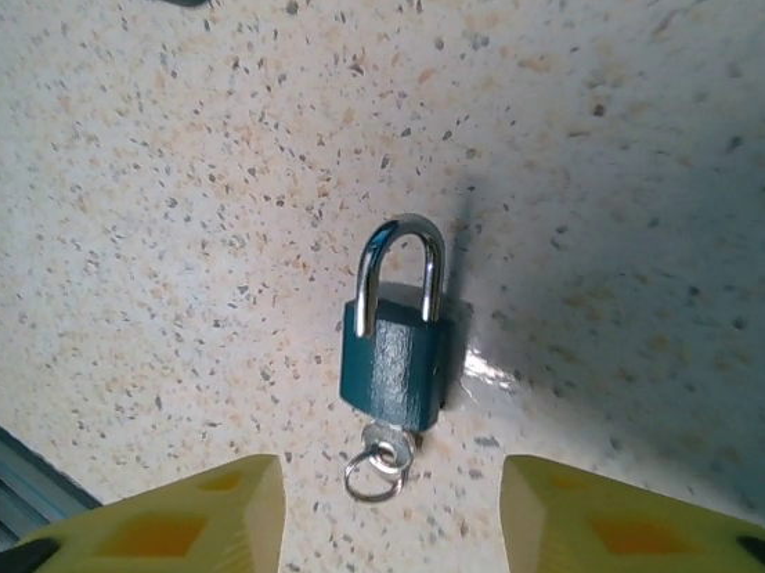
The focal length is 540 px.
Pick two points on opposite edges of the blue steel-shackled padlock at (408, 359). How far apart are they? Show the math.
Physical size ≈ 2.5 cm
Opposite edges: (341, 356), (446, 361)
Apparent size = sqrt((446 - 341)^2 + (361 - 356)^2) = 105 px
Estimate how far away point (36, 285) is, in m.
0.227
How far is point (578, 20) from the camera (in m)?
0.094
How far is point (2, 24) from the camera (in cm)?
20.5
